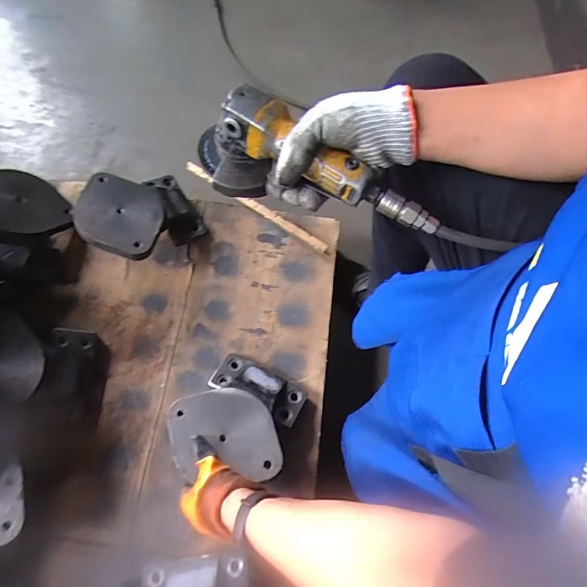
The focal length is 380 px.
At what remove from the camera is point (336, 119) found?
343 millimetres

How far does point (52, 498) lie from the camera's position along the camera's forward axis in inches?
21.41

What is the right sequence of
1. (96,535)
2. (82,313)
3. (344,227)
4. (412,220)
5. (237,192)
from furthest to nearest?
1. (344,227)
2. (82,313)
3. (96,535)
4. (237,192)
5. (412,220)

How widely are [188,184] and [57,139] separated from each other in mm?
377

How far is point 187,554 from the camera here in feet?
1.811

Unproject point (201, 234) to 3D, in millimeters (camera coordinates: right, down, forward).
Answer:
(-173, -111, 716)

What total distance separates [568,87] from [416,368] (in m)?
0.318

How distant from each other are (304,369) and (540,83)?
0.478 m

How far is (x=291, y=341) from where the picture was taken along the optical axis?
0.657 m

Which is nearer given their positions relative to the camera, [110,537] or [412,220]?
[412,220]

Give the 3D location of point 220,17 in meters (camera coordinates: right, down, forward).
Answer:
(-0.225, -0.846, 1.164)

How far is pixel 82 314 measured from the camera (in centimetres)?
64.8

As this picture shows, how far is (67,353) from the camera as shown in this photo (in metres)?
0.606

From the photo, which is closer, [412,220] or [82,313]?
[412,220]

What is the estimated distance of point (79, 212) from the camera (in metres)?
0.617

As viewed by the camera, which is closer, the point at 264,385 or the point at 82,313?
the point at 264,385

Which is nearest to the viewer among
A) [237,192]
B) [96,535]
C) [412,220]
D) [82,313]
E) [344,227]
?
[412,220]

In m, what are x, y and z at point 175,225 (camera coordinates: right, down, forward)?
(-0.214, -0.124, 0.687)

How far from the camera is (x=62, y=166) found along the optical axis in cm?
96.6

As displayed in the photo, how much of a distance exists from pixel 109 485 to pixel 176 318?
0.905ft

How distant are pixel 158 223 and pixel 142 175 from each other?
41.3 centimetres

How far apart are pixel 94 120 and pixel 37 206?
498mm

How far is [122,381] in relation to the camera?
62.8 centimetres
